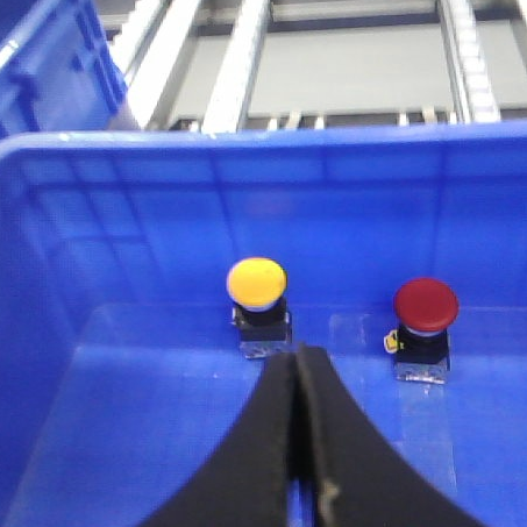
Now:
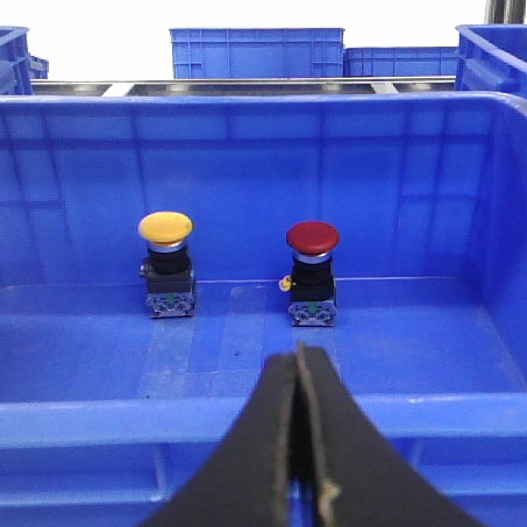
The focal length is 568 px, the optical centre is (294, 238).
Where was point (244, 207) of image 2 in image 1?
[344, 243]
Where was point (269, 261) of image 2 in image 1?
[372, 289]
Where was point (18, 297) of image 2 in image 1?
[112, 320]
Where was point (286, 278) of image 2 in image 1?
[392, 334]
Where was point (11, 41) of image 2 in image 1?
out of view
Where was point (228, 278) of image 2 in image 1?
[326, 303]
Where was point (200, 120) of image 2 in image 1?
[291, 161]
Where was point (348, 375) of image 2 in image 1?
[462, 459]
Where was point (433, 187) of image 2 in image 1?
out of view
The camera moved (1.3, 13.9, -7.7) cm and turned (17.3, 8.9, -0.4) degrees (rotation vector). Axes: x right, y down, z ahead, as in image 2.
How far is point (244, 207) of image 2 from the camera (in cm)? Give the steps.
In image 1: (344, 243)
Lens distortion: small
Corrected for the turn = (344, 243) rotated by (-17.3, -8.9, 0.4) degrees = (255, 421)
Parallax in y = 421 - 207 = 214 px
Pixels from centre = 421 - 238 = 183 px
Depth = (focal length * move down - pixels from centre * move ahead) / parallax = (568 * 13.9 - 183 * (-7.7)) / 214 = (7895.2 - (-1409.1)) / 214 = 9304.3 / 214 = 43.5 cm
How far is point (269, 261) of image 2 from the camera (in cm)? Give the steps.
In image 1: (372, 289)
Lens distortion: small
Corrected for the turn = (372, 289) rotated by (-17.3, -8.9, 0.4) degrees = (284, 472)
Parallax in y = 472 - 261 = 211 px
Pixels from centre = 472 - 238 = 234 px
Depth = (focal length * move down - pixels from centre * move ahead) / parallax = (568 * 13.9 - 234 * (-7.7)) / 211 = (7895.2 - (-1801.8)) / 211 = 9697 / 211 = 46.0 cm
